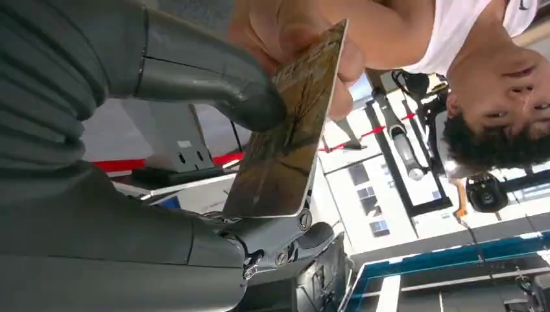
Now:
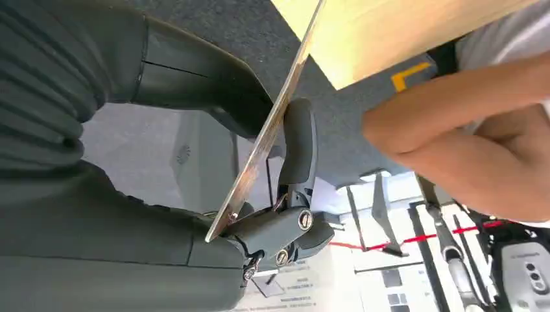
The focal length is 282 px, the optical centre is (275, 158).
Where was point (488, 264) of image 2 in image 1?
[426, 133]
